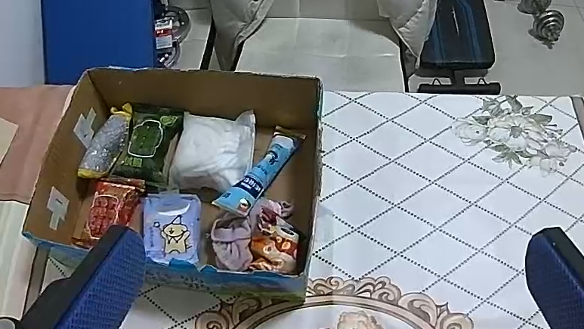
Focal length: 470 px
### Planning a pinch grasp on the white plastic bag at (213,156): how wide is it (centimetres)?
9.8

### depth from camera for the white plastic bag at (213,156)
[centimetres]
56.4

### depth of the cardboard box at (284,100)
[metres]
0.612

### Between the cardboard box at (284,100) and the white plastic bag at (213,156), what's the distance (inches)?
4.7

